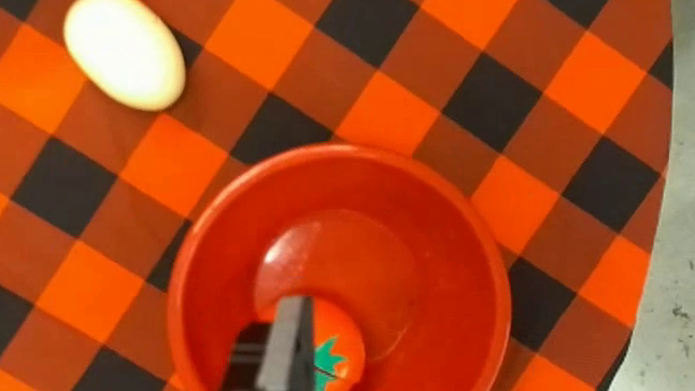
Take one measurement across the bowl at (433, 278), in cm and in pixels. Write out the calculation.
Actual size ~ 16.1 cm
Edge pixels: (180, 246), (508, 336)
Size in pixels = sqrt((508 - 180)**2 + (336 - 246)**2) = 340 px
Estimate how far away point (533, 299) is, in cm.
43.8
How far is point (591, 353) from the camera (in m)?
0.444
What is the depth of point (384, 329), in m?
0.430
